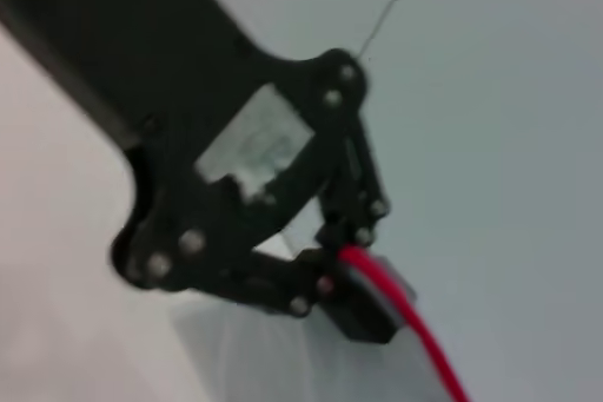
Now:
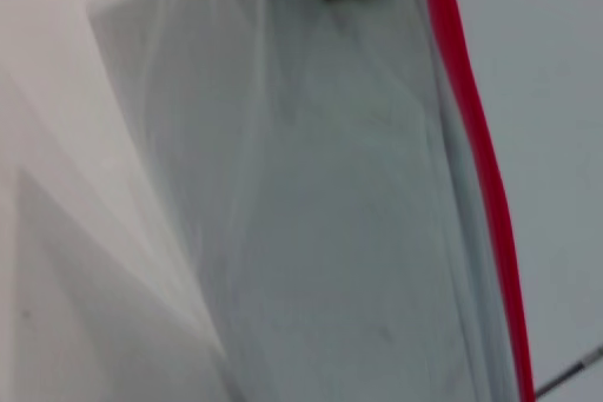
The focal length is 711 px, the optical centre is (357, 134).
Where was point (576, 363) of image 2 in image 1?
out of view
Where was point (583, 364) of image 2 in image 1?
out of view
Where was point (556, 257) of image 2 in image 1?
out of view
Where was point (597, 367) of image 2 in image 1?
out of view
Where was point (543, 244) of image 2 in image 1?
out of view
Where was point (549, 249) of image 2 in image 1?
out of view
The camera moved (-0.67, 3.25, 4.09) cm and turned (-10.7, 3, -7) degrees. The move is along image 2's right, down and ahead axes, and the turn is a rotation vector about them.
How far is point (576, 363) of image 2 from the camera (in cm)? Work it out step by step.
In image 1: out of view, so can't triangulate
Estimated depth ~ 34.6 cm
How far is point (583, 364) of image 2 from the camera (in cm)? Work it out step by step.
In image 1: out of view, so can't triangulate
Estimated depth ~ 34.5 cm
